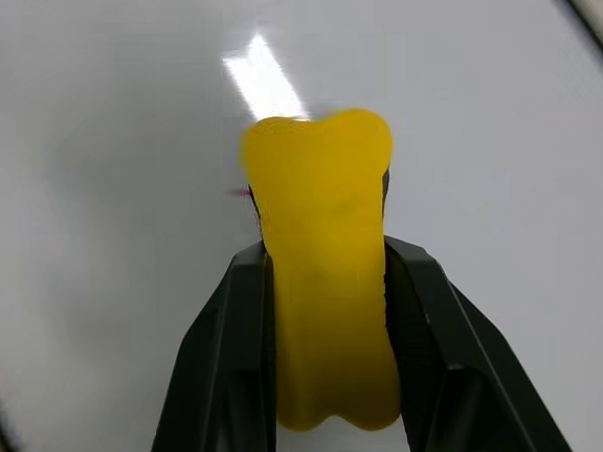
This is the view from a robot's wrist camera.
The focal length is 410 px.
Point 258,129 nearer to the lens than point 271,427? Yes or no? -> No
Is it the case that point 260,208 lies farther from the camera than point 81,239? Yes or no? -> No
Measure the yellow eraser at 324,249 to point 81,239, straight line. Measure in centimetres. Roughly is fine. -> 8 centimetres
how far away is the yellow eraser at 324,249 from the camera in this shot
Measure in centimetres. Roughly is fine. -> 8 centimetres
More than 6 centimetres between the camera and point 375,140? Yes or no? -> Yes
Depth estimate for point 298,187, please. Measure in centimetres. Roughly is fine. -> 9 centimetres
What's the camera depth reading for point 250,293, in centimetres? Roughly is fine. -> 7 centimetres
